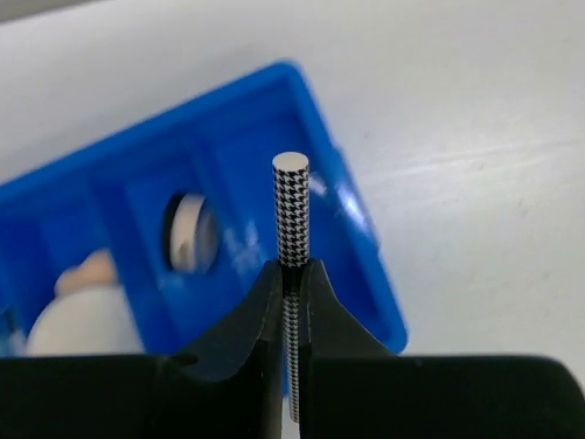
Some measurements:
**Question:** Can you tell how far the blue tray at pixel column 363, row 265 is from the camera, in mm? Reply in plain English.
**Answer:** It's about 284 millimeters away.

**Question:** Which sits closer to the camera, pixel column 448, row 255 or the dark slim pencil at pixel column 291, row 207, in this frame? Reply in plain English.
**Answer:** The closer one is the dark slim pencil at pixel column 291, row 207.

**Question:** For this image, determine the depth of pixel column 521, row 232. Use mm. Reply in plain English.
**Answer:** Estimated at 347 millimeters.

**Question:** Compute the depth of pixel column 452, row 419 in camera coordinates. Use mm. Reply in plain English.
**Answer:** Around 31 millimeters.

**Question:** From this vantage point, how far off is pixel column 90, row 130, in mm? Reply in plain English.
**Answer:** Roughly 402 millimeters.

**Question:** Quick check: how far is the blue tray at pixel column 363, row 265 from the dark slim pencil at pixel column 291, row 207, in mm? Reply in plain English.
**Answer:** About 174 millimeters, straight-line.

**Question:** Estimate the distance that separates pixel column 452, row 419 and pixel column 90, row 130. Use mm. Reply in plain English.
**Answer:** They're about 424 millimeters apart.

**Question:** Tell me the distance between the camera and pixel column 148, row 236. Use mm. Reply in plain English.
**Answer:** I'd estimate 382 millimeters.

